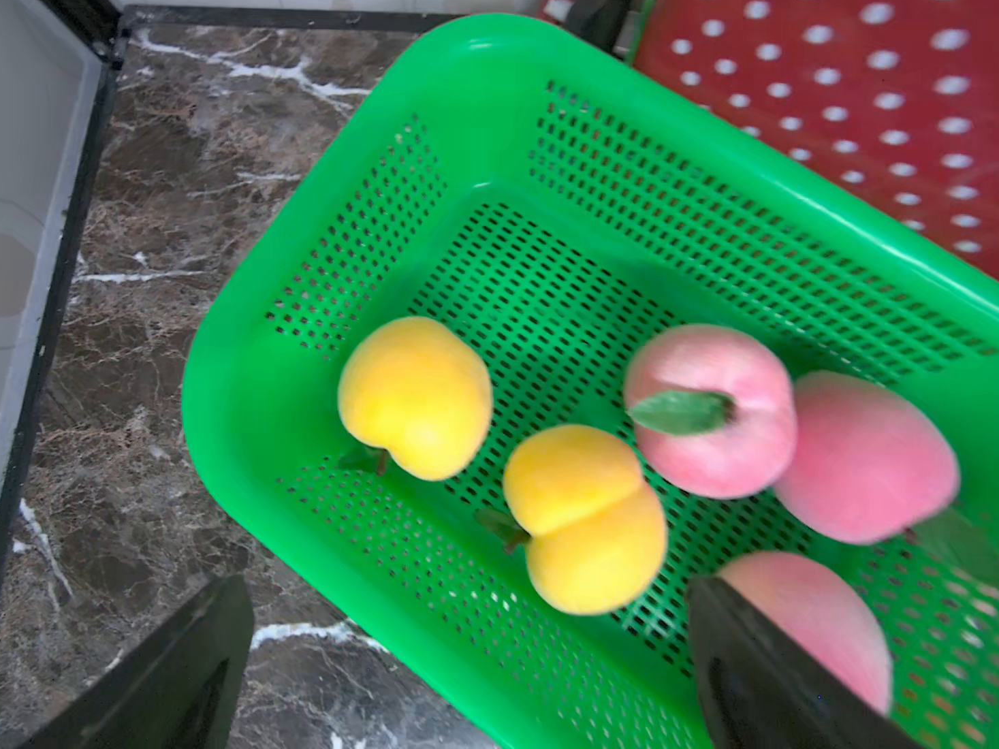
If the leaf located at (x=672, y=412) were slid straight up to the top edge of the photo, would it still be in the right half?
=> Yes
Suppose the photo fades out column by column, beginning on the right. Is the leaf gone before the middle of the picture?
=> Yes
